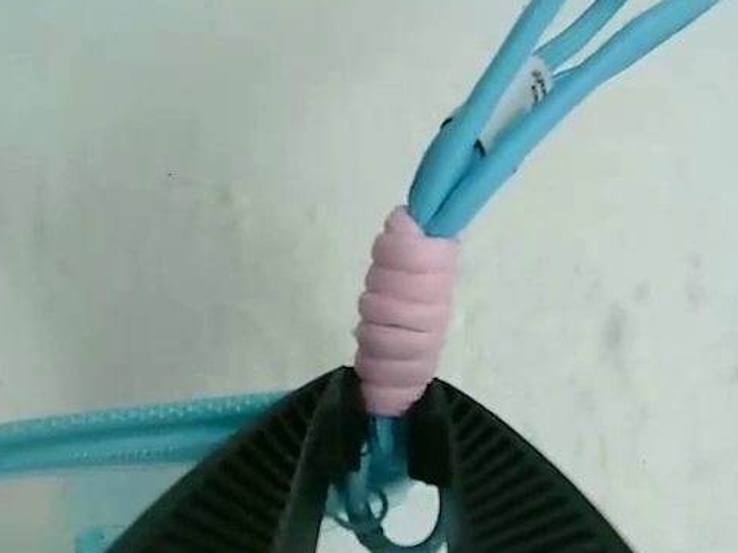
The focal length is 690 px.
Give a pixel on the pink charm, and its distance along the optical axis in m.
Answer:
(405, 311), 0.128 m

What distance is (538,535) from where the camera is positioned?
89 mm

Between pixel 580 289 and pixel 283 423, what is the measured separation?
0.23 meters

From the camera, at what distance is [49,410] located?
1.078ft

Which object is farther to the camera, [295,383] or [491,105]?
[295,383]

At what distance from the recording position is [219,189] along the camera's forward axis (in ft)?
1.11

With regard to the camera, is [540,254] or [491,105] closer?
[491,105]

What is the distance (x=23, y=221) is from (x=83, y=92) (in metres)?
0.07

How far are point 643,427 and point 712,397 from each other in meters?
0.03

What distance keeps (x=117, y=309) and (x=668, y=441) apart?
0.852ft

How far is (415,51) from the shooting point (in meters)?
0.34

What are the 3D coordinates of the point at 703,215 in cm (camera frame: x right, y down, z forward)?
(15.6, -2.8, 31.6)

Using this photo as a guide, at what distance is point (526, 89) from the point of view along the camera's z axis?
13.3 cm

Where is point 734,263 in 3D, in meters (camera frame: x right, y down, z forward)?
(0.168, -0.006, 0.311)

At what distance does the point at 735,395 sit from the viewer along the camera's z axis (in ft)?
0.99

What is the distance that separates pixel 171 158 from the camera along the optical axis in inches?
13.53

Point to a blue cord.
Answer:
(555, 57)

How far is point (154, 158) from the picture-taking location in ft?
1.13
